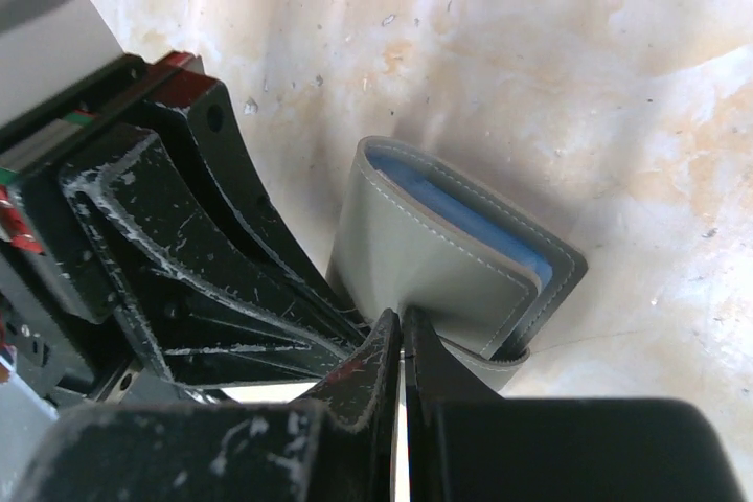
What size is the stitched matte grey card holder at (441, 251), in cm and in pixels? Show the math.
Real size ~ 7.6 cm
Edges: (344, 202), (543, 324)
Size in the image = sqrt((543 - 344)**2 + (324 - 202)**2) = 233 px
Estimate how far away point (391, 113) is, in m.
0.189
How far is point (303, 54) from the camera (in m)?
0.204
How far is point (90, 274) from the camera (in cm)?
11.5
